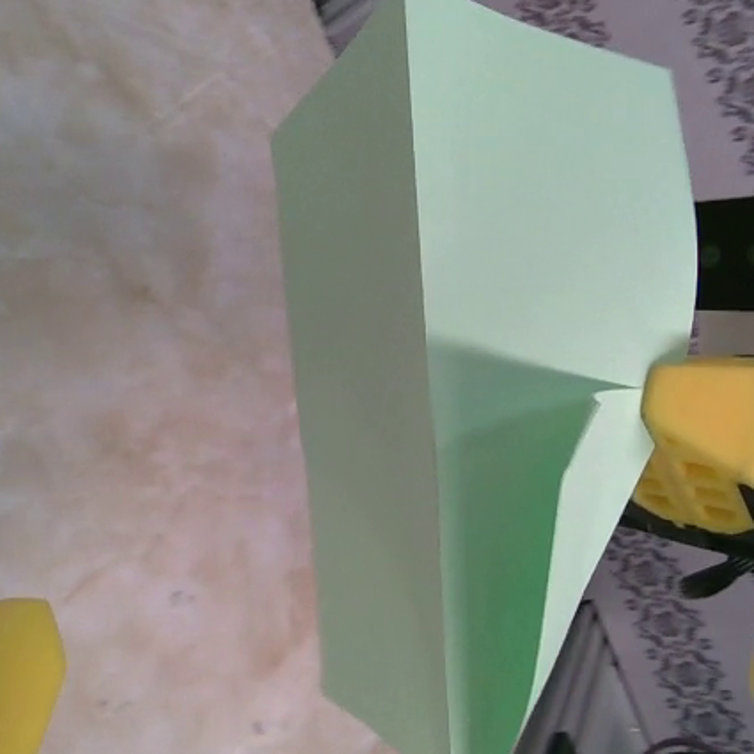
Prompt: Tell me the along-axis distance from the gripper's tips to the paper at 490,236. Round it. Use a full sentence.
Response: The forward distance from the fingertips along the approach axis to the paper at 490,236 is 7 centimeters.

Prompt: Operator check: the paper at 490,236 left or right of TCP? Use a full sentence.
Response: The side of the gripper that the paper at 490,236 is on is the right.

